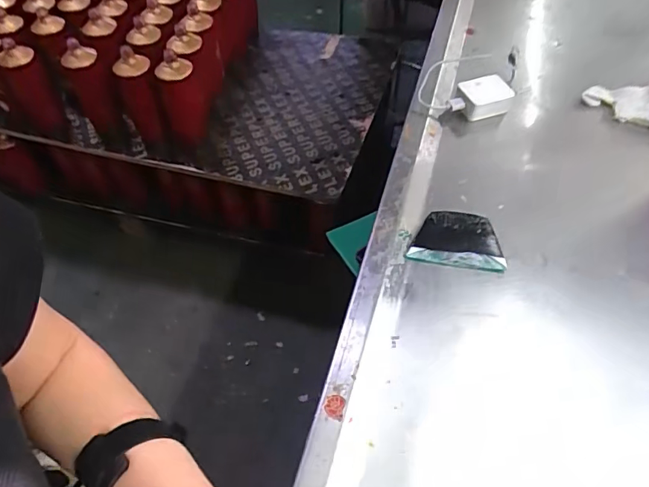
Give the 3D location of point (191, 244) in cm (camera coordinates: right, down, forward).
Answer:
(-36.6, 0.8, 130.2)

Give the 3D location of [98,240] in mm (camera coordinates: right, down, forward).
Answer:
(-662, -4, 1376)

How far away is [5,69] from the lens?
41.21 inches

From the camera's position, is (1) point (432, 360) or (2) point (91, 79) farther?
(2) point (91, 79)

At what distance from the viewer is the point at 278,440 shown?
102.2cm

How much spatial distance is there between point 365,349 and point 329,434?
8.2 cm

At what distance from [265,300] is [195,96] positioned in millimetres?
562

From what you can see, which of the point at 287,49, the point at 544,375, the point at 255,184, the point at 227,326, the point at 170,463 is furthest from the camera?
the point at 287,49

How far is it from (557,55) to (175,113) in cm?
73.9

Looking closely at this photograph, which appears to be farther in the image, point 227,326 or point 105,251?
point 105,251

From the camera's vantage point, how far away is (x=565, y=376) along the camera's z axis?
1.324ft

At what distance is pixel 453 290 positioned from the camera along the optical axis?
45.3cm

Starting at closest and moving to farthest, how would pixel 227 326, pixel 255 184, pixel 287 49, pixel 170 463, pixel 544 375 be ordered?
pixel 170 463, pixel 544 375, pixel 255 184, pixel 227 326, pixel 287 49

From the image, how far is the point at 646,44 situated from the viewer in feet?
2.92

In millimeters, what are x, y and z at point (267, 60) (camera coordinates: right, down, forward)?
(-155, -465, 1328)

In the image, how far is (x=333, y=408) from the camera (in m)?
0.37

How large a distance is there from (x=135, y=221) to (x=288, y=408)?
65.9 cm

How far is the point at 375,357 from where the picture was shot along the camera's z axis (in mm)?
401

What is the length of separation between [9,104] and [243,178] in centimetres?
58.0

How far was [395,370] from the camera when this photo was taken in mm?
397

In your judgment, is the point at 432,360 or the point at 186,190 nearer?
the point at 432,360

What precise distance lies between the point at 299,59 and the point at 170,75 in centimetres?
42.8

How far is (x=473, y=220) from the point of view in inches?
19.33
